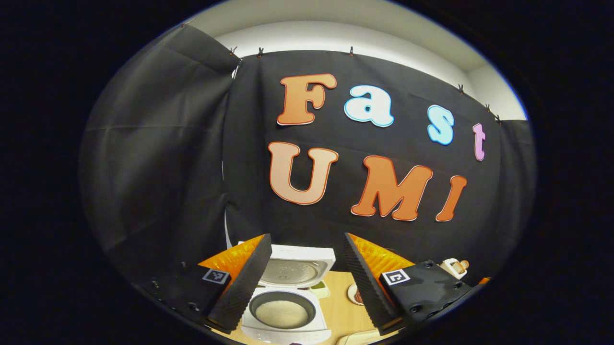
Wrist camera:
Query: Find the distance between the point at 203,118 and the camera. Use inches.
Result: 22.1
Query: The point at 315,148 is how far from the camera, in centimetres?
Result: 67.3
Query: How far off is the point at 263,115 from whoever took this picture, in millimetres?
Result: 728
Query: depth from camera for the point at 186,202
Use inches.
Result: 20.8
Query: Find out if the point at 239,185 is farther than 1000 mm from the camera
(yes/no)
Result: no
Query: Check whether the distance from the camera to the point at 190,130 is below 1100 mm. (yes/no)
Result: yes
